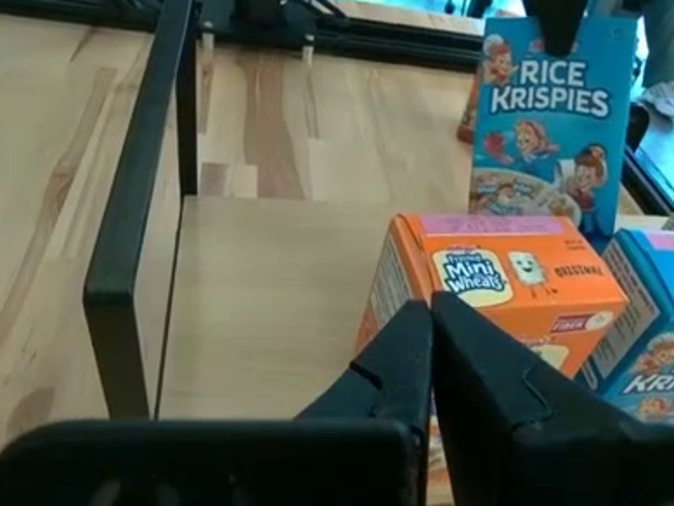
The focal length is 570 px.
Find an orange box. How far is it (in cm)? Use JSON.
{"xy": [508, 278], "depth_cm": 17.9}
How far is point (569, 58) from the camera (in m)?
0.276
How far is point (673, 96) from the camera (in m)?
3.068
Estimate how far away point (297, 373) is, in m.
0.280
